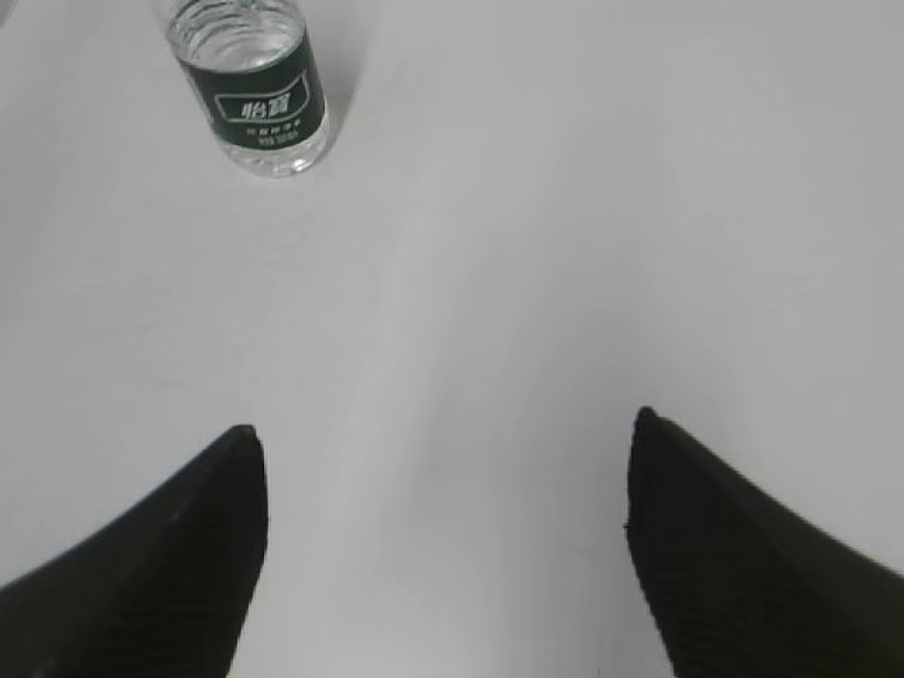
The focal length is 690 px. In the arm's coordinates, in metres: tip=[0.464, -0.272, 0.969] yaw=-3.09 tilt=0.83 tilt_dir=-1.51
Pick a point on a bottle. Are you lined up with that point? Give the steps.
Bottle: at (257, 93)
Where the gripper would land if it went straight down: (445, 547)
Offset right in the picture ~ -0.082 m
Offset up in the picture ~ 0.191 m
Picture right, in the arm's axes = (cos(yaw), sin(yaw)) = (cos(-3.09), sin(-3.09)) = (-0.999, -0.052)
Picture up, in the arm's axes = (-sin(yaw), cos(yaw)) = (0.052, -0.999)
Move = offset right * picture right + offset up * picture up = -0.082 * (-0.999, -0.052) + 0.191 * (0.052, -0.999) = (0.092, -0.187) m
New position = tip + move = (0.464, -0.272) + (0.092, -0.187) = (0.556, -0.459) m
Length of the move = sqrt(0.092**2 + (-0.187)**2) = 0.208 m
Lined up (within 0.02 m)? 0.208 >= 0.02, so no
